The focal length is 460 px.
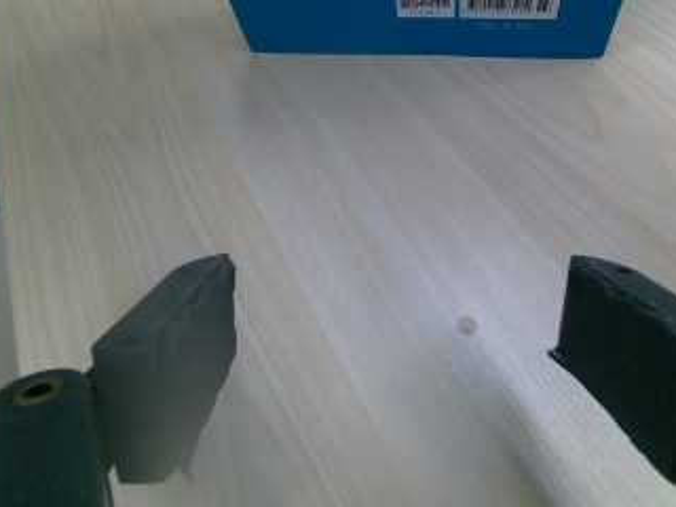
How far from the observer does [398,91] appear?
0.210 m

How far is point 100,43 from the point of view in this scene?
0.921 ft

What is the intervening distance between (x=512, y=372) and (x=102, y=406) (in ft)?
0.380

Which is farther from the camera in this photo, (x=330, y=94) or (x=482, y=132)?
(x=330, y=94)

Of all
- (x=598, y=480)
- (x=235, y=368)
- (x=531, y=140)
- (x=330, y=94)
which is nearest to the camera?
(x=598, y=480)

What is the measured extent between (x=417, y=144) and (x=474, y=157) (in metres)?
0.025

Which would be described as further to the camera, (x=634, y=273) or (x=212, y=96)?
(x=212, y=96)

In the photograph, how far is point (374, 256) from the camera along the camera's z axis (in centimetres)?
17.0

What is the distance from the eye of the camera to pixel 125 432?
6.7 cm

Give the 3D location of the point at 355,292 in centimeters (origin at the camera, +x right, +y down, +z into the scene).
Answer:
(0.7, 1.4, 16.5)

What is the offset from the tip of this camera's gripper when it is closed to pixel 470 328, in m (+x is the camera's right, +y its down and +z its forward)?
(0.030, 0.018, 0.038)

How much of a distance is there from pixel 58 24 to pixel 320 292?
0.892ft

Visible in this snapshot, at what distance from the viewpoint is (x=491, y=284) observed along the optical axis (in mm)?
156

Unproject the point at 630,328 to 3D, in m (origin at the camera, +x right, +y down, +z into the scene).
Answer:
(0.049, 0.012, 0.074)

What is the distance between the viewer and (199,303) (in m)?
0.080

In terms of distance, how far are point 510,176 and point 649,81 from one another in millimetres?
75

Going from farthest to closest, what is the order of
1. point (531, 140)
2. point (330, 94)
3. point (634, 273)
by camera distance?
point (330, 94)
point (531, 140)
point (634, 273)

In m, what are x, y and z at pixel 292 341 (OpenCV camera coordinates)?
(-0.016, 0.031, 0.161)

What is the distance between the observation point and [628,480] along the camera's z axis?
12.0cm

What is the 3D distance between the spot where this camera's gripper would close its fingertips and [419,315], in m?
0.048

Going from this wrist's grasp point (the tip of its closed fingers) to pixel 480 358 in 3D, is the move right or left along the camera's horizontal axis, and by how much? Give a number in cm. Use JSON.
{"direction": "right", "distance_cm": 3.2}

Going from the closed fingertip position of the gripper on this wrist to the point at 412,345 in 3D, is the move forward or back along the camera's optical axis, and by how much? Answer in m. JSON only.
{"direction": "forward", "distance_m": 0.039}

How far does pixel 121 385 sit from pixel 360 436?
0.303 feet

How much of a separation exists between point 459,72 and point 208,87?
0.417ft

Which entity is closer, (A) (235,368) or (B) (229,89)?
(A) (235,368)

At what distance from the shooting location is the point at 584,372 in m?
0.087

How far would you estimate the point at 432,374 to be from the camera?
0.145 metres
